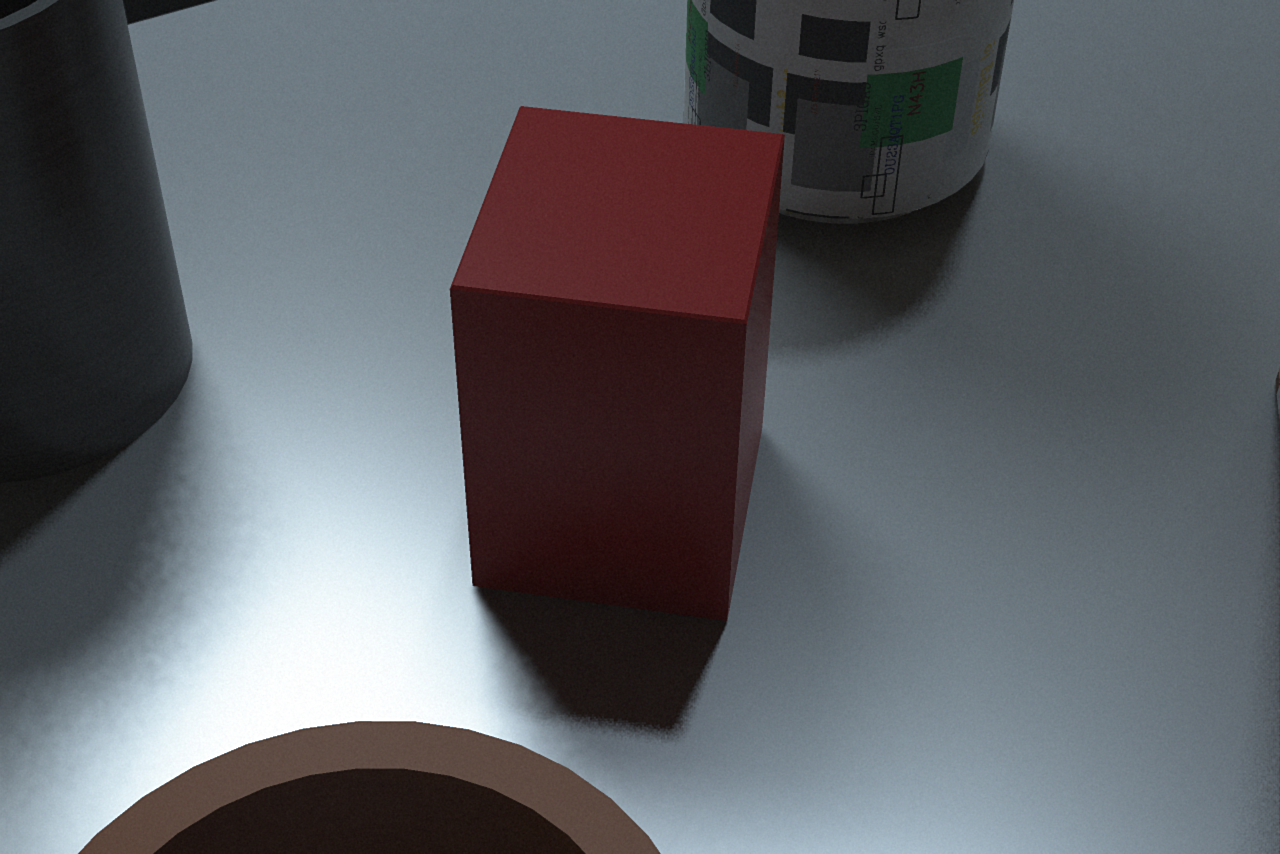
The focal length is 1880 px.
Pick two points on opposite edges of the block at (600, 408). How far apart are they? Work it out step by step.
True span ≈ 8.9 cm
Edge pixels: (580, 600), (632, 118)
Span in the image = sqrt((632 - 580)^2 + (600 - 118)^2) = 485 px
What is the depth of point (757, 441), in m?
0.375
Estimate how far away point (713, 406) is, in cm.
31.3
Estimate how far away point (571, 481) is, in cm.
33.1
